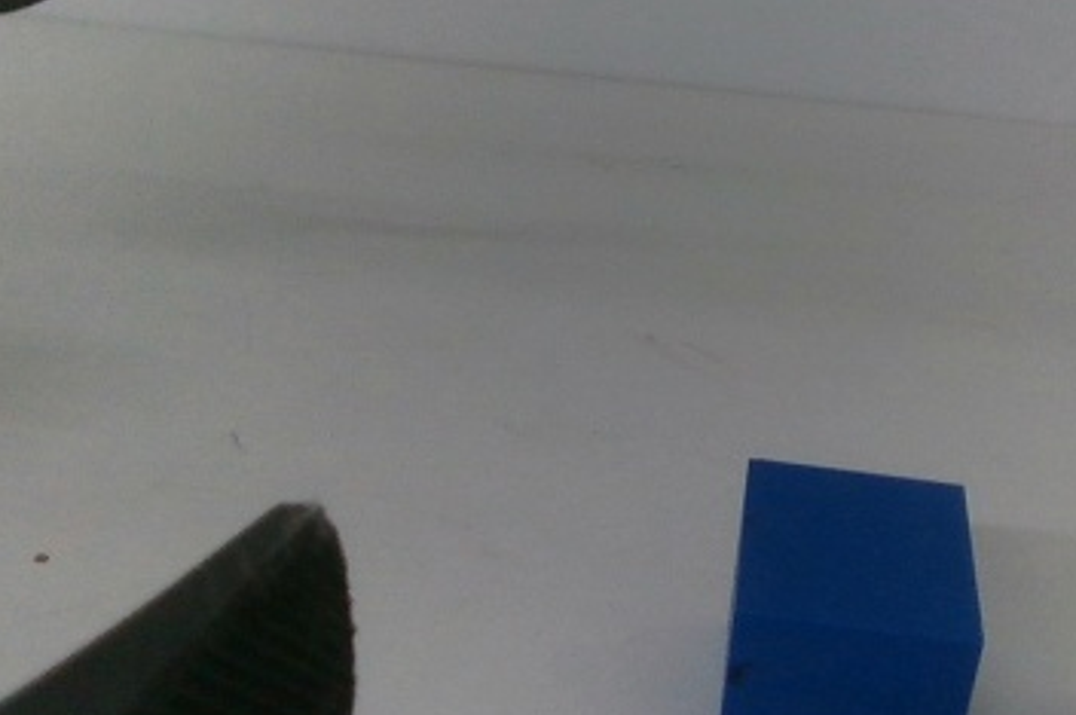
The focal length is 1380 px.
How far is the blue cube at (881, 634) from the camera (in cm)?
26.1
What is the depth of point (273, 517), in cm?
11.2
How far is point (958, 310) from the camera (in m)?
0.481
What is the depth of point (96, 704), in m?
0.083
